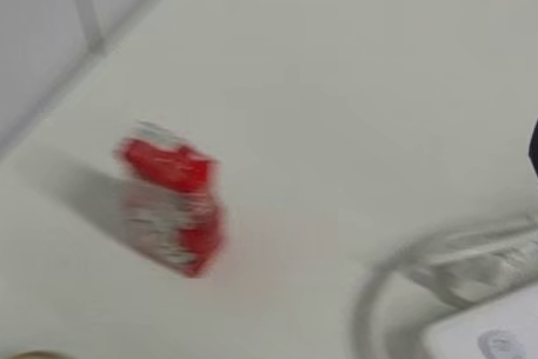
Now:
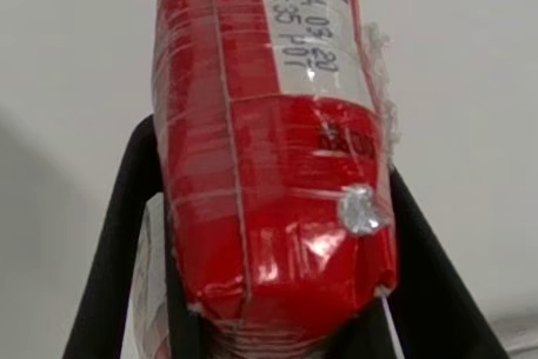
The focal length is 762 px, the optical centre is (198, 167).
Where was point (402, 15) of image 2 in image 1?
[339, 70]
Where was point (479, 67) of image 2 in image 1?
[393, 92]
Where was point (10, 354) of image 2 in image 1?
[125, 300]
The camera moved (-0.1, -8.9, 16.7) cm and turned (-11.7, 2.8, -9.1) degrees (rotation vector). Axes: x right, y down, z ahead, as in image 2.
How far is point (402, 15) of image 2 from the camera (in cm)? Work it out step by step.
Same point in image 1: (339, 70)
Lens distortion: small
Corrected for the turn = (339, 70) rotated by (11.7, -2.8, 9.1) degrees = (333, -70)
Parallax in y = -70 − 15 = -85 px
Pixels from centre = -70 − 167 = -237 px
Depth = (focal length × move down − pixels from centre × move ahead) / parallax = (762 × (-8.9) − (-237) × 16.7) / (-85) = (-6781.8 − (-3957.9)) / (-85) = -2823.9 / (-85) = 33.2 cm
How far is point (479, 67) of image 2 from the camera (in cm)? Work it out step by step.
Same point in image 1: (393, 92)
Lens distortion: small
Corrected for the turn = (393, 92) rotated by (11.7, -2.8, 9.1) degrees = (383, -38)
Parallax in y = -38 − 67 = -105 px
Pixels from centre = -38 − 167 = -205 px
Depth = (focal length × move down − pixels from centre × move ahead) / parallax = (762 × (-8.9) − (-205) × 16.7) / (-105) = (-6781.8 − (-3423.5)) / (-105) = -3358.3 / (-105) = 32.0 cm
